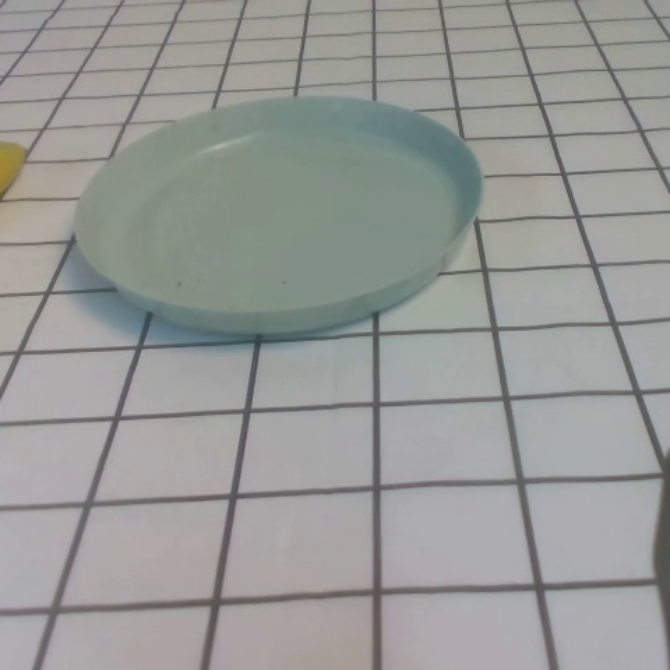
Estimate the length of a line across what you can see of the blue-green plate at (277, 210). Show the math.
Real size ~ 19.2 cm
Edge pixels: (79, 250), (481, 183)
Apparent size = sqrt((481 - 79)**2 + (250 - 183)**2) = 408 px
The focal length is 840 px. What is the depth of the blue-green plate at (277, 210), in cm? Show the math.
Distance from the camera = focal length * real size / apparent size = 840 * 19.2 / 408 = 39.5 cm
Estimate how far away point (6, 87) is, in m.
0.548
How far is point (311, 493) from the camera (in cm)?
29.9
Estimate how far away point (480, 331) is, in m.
0.361
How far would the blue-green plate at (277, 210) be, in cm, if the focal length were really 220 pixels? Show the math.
Distance from the camera = focal length * real size / apparent size = 220 * 19.2 / 408 = 10.4 cm
